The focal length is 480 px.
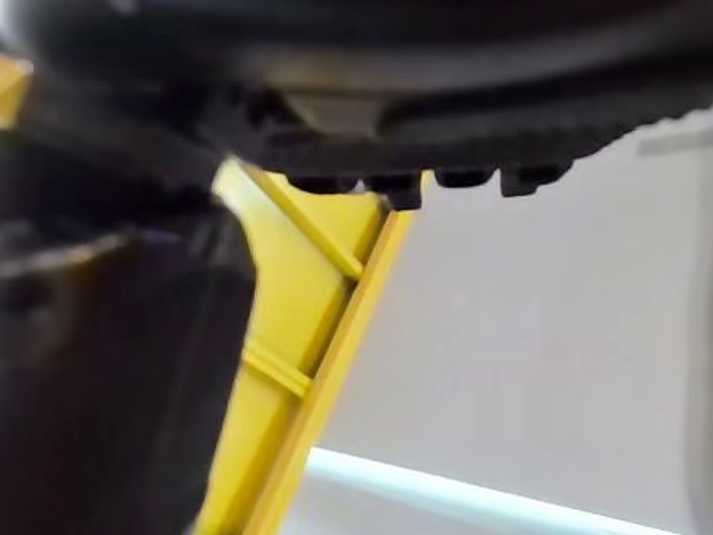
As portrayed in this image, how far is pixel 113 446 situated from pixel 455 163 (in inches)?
2.40

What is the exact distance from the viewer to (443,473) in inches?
30.47

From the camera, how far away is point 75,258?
0.045 metres

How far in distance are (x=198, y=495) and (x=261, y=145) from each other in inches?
1.92

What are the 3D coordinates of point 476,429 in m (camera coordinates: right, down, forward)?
(0.200, 0.268, 0.789)

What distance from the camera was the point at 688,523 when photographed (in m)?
0.601

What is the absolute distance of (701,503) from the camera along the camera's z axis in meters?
0.605

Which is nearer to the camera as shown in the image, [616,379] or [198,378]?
[198,378]

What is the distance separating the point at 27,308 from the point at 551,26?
56mm

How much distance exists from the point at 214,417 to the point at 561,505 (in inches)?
29.48

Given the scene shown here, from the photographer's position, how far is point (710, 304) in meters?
0.737

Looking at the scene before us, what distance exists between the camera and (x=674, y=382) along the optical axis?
69.8cm

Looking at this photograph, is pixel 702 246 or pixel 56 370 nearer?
pixel 56 370

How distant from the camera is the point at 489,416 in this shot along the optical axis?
0.792m

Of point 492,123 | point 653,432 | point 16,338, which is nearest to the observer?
point 16,338

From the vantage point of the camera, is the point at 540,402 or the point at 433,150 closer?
the point at 433,150

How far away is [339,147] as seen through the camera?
7.0 centimetres

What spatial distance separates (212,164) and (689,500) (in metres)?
0.780

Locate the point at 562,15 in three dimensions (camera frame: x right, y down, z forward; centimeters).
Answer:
(2.1, -2.6, 4.9)

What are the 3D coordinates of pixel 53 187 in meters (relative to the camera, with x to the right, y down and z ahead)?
(-0.031, -0.008, 0.051)

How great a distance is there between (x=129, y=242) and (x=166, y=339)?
0.011 meters

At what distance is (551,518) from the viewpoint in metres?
0.664

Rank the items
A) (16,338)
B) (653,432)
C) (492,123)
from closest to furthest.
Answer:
(16,338) < (492,123) < (653,432)
